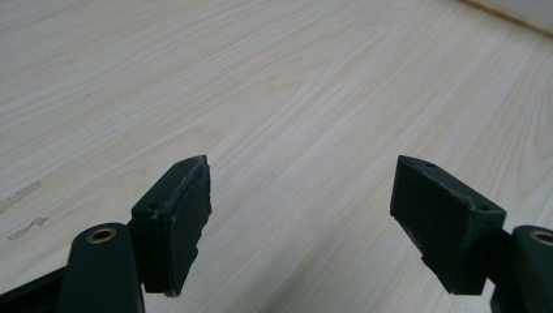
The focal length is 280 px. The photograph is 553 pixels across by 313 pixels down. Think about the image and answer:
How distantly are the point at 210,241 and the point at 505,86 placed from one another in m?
0.27

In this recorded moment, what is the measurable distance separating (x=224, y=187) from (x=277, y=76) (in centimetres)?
11.2

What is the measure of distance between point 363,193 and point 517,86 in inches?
7.18

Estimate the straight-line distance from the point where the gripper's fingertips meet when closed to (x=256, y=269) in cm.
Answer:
6.2

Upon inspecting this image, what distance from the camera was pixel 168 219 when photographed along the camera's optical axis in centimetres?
6.7

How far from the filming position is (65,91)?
219 mm

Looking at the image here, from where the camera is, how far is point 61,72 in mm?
232

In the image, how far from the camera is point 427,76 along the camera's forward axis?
0.793ft

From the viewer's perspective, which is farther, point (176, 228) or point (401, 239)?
point (401, 239)

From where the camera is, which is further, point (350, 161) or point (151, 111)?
point (151, 111)

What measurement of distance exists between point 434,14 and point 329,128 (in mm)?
215

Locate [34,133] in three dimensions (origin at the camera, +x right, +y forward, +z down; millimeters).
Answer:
(-167, 194, -16)

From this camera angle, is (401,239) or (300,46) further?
(300,46)

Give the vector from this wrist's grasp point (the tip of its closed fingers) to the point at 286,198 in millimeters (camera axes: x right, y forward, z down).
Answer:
(-4, 55, 18)

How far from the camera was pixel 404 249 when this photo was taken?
0.15m

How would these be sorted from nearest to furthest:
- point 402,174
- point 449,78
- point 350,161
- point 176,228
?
point 176,228
point 402,174
point 350,161
point 449,78

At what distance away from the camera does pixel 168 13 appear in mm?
292

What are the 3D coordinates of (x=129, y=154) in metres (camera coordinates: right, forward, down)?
(-0.097, 0.186, -0.001)

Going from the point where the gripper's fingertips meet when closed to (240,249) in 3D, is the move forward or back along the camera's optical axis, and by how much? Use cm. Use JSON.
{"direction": "forward", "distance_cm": 3.7}

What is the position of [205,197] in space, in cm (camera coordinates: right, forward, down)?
(-2.4, 9.4, 1.3)

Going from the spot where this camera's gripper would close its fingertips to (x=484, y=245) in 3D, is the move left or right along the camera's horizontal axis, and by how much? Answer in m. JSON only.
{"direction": "right", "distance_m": 0.041}

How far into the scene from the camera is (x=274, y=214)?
0.534 feet

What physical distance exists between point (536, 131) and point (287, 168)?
18.8 centimetres

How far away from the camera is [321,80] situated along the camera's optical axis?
0.772ft

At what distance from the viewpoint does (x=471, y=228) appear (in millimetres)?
68

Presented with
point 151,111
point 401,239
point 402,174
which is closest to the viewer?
point 402,174

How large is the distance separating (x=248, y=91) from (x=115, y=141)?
4.01 inches
